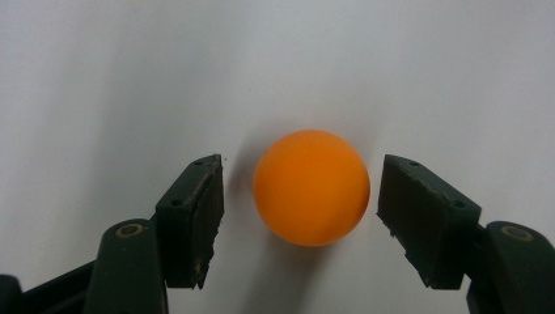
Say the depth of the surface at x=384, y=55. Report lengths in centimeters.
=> ~12.5 centimetres
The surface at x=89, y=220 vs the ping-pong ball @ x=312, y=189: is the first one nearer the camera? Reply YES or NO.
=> NO
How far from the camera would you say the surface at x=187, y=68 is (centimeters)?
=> ~12.6 centimetres
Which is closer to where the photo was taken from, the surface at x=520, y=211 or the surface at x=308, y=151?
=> The surface at x=308, y=151
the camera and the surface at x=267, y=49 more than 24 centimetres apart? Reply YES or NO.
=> NO
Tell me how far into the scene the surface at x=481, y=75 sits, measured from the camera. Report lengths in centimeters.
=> ~12.6 centimetres
